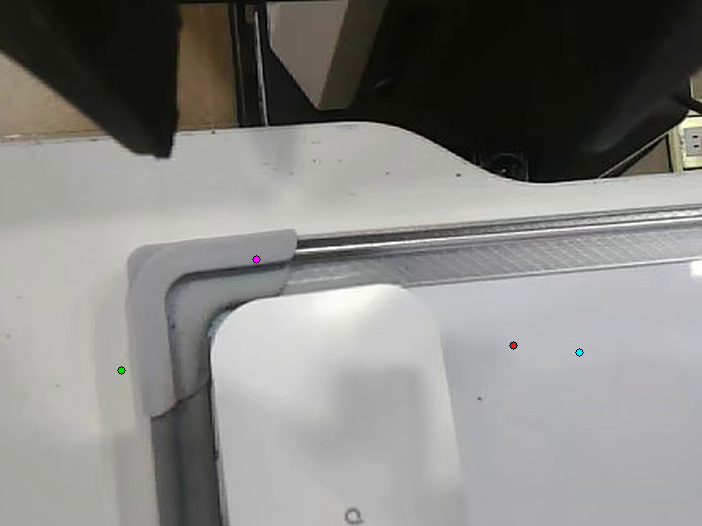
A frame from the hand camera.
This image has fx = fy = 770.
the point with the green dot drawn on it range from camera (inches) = 9.2
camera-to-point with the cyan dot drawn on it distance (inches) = 9.6
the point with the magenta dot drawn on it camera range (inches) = 8.8
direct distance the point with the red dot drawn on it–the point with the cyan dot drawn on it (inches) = 0.9
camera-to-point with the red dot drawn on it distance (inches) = 9.5
